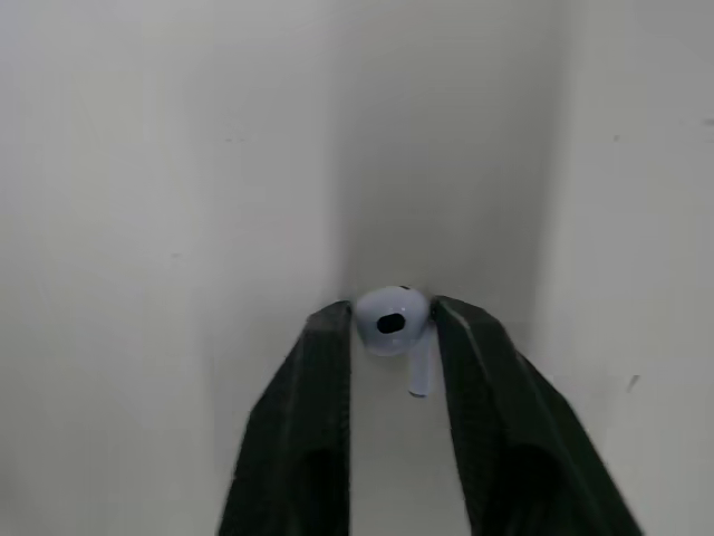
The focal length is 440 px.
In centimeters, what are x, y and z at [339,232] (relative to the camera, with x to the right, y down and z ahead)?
(-0.4, -0.8, 9.4)

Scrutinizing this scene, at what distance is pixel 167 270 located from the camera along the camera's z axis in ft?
0.311

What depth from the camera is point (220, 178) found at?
89mm

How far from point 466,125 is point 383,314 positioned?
0.137 feet

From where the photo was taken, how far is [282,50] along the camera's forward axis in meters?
0.081

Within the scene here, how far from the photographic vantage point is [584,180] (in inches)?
3.62

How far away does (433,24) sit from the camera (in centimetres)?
8.0

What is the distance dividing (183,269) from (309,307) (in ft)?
0.094

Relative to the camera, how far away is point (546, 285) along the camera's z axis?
100 millimetres

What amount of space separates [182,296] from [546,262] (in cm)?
8.2

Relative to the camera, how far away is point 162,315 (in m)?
0.098

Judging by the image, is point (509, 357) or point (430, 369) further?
point (430, 369)

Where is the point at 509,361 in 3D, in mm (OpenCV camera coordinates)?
(24, 15, 70)

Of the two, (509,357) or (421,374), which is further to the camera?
(421,374)

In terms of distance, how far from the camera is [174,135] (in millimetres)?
85

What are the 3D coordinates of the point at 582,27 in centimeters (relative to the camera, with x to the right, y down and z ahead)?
(4.2, -4.6, 8.1)

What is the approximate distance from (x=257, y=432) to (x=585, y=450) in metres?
0.048

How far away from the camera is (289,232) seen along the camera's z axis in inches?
3.68

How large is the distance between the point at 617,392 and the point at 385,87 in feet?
0.298

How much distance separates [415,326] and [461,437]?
2.4 centimetres
